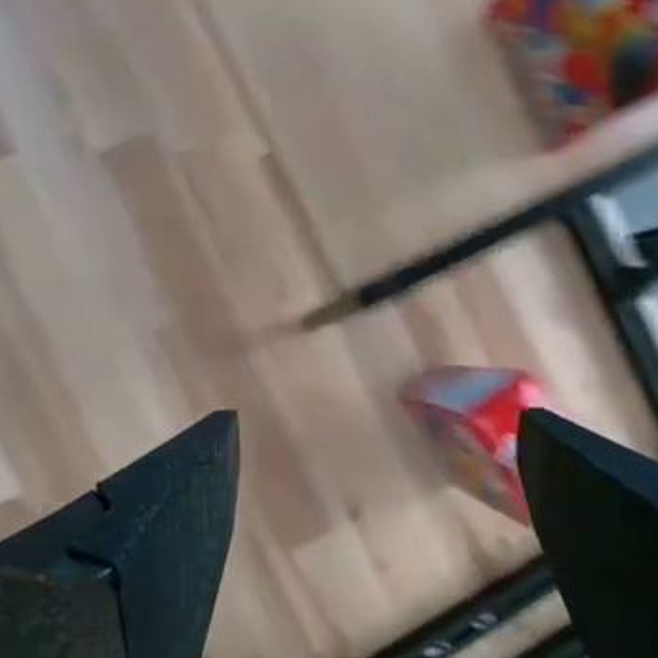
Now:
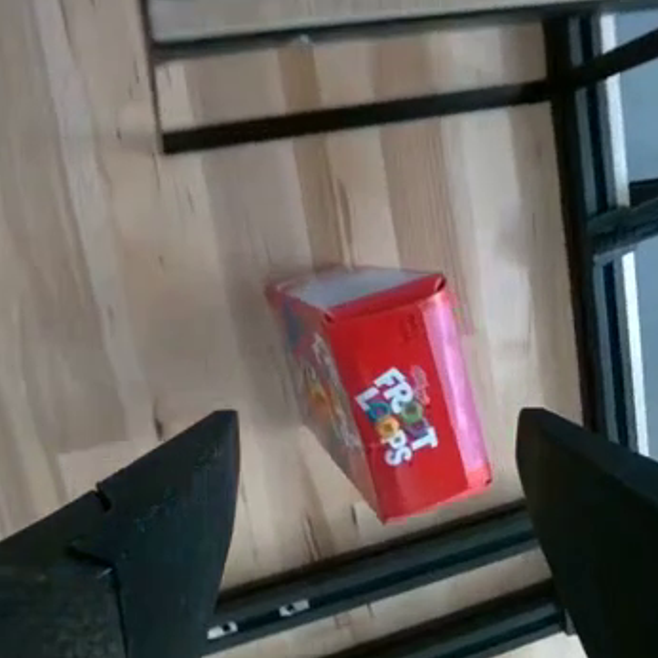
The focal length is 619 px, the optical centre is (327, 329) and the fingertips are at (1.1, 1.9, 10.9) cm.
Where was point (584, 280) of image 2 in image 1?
[623, 325]
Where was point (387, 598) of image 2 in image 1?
[541, 600]
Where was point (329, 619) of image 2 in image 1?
[509, 625]
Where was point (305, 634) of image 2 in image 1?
[496, 641]
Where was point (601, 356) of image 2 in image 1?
[654, 380]
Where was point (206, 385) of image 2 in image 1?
[374, 476]
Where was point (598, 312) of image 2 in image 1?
[640, 347]
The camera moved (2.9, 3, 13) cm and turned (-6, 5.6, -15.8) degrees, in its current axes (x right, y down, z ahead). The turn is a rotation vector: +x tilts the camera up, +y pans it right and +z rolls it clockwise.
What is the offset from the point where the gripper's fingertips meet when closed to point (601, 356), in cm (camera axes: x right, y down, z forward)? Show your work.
In image 1: (654, 380)
Lens distortion: small
Without the rotation = (654, 380) rotated by (6, -5.6, 15.8) degrees = (562, 389)
Disparity in x = 562 - 601 = -39 px
Pixels from centre = 562 - 327 = 235 px
Depth = (focal length * move right - pixels from centre * move ahead) / disparity = (619 * 2.9 - 235 * 13) / (-39) = (1795.1 - 3055) / (-39) = -1259.9 / (-39) = 32.3 cm
Right of the camera = (x - centre x) * depth / focal length = (601 - 327) * 32.3 / 619 = 14.3 cm
Down from the camera = (y - centre y) * depth / focal length = (356 - 329) * 32.3 / 619 = 1.4 cm
Offset = (right, down, depth) - fingertips = (14.3, 1.4, 32.3) - (1.1, 1.9, 10.9) = (13.2, -0.5, 21.4) cm
If I closed now, would that point be between the fingertips? no
